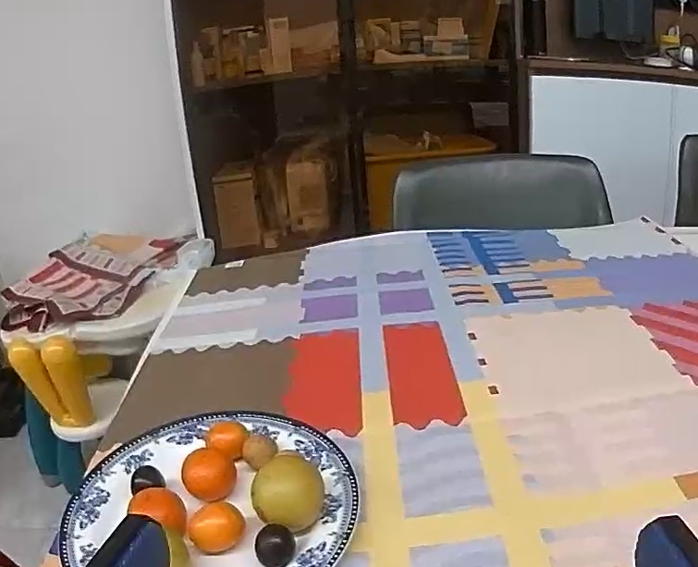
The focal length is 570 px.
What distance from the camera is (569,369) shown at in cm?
48.8

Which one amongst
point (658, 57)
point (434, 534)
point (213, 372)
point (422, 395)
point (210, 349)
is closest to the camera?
point (434, 534)

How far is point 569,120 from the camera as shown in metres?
1.246

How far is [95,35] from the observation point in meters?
1.514

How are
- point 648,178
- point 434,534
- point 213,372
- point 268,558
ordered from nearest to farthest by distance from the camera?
1. point 268,558
2. point 434,534
3. point 213,372
4. point 648,178

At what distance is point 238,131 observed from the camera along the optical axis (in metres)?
1.490

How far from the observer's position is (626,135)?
4.119 ft

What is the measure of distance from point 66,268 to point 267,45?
0.836 metres

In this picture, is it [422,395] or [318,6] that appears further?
[318,6]

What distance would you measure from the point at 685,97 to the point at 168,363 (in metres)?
1.334

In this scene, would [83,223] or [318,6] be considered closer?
[318,6]

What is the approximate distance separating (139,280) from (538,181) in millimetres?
1032

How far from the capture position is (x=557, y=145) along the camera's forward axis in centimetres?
127.1

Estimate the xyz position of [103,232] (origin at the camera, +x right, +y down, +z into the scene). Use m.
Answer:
(-0.814, -0.185, 1.761)

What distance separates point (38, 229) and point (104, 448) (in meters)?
1.585

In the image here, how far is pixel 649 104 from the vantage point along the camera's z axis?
1.222 meters

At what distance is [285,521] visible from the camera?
0.329 m

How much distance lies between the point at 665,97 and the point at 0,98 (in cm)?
195.9

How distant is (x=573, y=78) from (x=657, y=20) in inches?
25.39

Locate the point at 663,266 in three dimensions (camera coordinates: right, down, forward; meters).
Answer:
(0.421, -0.033, 0.686)

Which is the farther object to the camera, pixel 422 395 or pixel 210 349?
pixel 210 349

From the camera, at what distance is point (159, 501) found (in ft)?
1.105

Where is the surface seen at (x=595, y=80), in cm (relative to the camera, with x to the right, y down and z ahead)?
(57.0, -50.2, 120.6)
